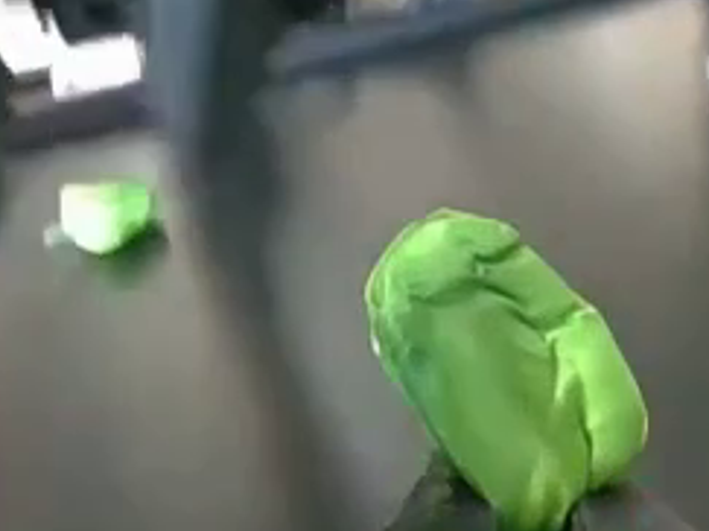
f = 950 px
Pick the farther one: the spot at pixel x=86, y=293 or the spot at pixel x=529, y=83.
the spot at pixel x=529, y=83
Is it the case that the spot at pixel x=290, y=509 is closer to the camera than the spot at pixel x=704, y=59?
yep
I need to know which is nearer the camera, the spot at pixel x=564, y=529 or the spot at pixel x=348, y=164.
the spot at pixel x=564, y=529
I'd like the distance from the camera to the spot at pixel x=602, y=176. Use centimetres. A rough figure will do. Don't use digits.
forty centimetres
What's the distance between the spot at pixel x=86, y=293 and the spot at pixel x=529, y=83? Use centimetres. A rough figure will do. Don't use digits.
twenty-five centimetres
